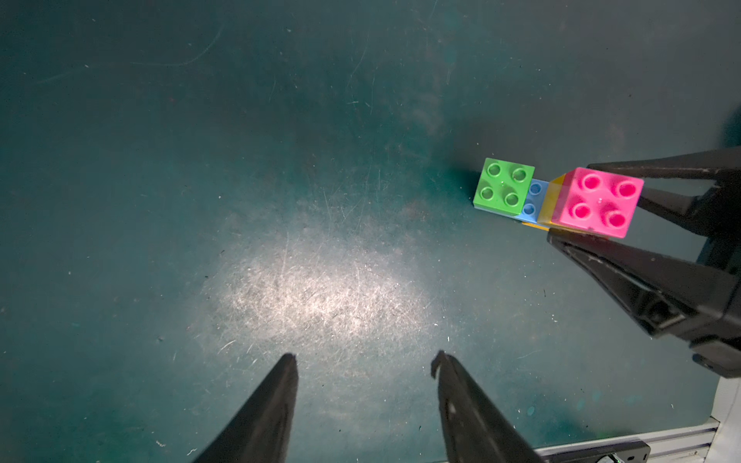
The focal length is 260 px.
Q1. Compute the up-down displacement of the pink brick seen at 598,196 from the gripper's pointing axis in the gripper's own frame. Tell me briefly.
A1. 3.6 cm up relative to the gripper axis.

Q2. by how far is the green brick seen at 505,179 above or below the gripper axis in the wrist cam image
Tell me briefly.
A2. Around 3.4 cm up, I think.

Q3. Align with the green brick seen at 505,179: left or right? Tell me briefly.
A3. The green brick seen at 505,179? right.

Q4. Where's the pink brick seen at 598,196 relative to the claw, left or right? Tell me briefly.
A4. Right, as far as I can tell.

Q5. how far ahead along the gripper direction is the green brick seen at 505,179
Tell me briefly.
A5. Estimated 11.0 cm.

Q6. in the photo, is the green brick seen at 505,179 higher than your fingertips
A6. Yes.

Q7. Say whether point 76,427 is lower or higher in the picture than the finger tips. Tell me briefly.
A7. In the picture, point 76,427 appears lower than the finger tips.

